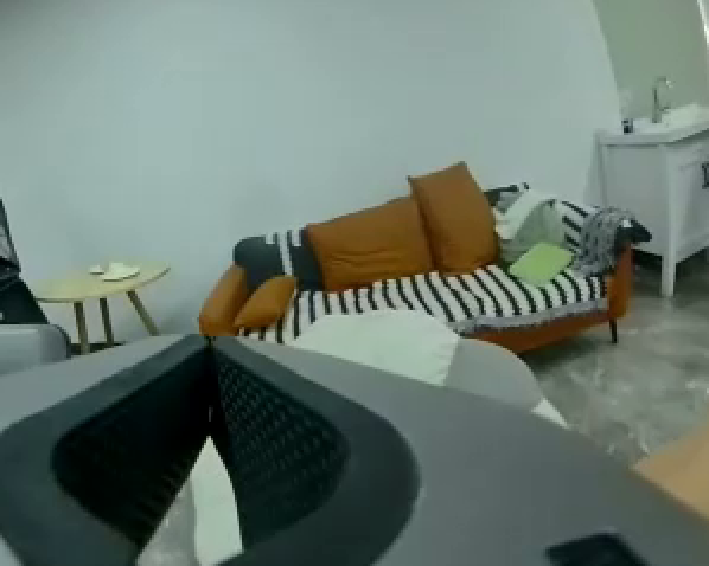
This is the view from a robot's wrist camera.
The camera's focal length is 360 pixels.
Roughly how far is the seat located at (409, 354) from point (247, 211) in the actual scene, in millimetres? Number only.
1134
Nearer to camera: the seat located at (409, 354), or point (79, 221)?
seat located at (409, 354)
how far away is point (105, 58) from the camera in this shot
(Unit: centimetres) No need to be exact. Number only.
138
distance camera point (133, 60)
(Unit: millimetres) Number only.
1420
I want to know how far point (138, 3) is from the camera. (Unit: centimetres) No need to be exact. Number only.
131
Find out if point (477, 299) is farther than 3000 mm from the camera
no
